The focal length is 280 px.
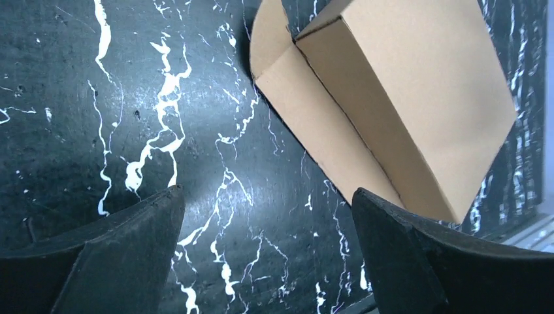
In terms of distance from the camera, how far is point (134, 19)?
19.6cm

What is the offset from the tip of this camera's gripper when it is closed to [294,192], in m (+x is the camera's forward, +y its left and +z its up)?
(0.122, -0.024, -0.014)

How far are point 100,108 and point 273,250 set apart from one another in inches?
7.22

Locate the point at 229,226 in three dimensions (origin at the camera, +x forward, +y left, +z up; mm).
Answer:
(241, 36, -57)

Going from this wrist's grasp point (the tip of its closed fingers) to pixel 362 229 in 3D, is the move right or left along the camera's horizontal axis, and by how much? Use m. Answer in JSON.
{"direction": "right", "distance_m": 0.045}

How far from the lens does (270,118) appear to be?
0.254 metres

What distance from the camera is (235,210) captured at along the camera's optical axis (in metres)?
0.243

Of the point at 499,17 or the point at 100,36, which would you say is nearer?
the point at 100,36

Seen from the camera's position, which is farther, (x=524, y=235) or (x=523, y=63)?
(x=524, y=235)

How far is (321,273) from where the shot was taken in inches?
11.63

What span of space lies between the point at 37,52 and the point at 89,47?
28 mm

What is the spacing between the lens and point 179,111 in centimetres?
21.5

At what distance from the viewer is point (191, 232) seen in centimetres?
22.6

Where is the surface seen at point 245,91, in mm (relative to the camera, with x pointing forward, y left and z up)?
(241, 23, 58)

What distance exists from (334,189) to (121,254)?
0.779 ft

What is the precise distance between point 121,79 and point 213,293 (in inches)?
7.18

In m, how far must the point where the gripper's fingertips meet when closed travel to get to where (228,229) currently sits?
0.106

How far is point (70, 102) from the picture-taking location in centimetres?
18.1

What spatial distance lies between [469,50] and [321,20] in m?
0.177

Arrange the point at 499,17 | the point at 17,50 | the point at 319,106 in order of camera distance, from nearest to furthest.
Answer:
the point at 17,50
the point at 319,106
the point at 499,17

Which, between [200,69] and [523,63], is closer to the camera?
[200,69]

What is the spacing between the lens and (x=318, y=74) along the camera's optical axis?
0.270 meters

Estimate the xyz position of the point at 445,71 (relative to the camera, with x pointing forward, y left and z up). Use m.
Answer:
(0.272, -0.169, 0.086)

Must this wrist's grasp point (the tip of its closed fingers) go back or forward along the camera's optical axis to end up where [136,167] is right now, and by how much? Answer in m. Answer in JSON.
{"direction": "forward", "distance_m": 0.053}

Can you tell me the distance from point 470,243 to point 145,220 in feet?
0.341

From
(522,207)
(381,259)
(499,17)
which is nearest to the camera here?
(381,259)

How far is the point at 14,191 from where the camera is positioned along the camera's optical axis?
0.170 m
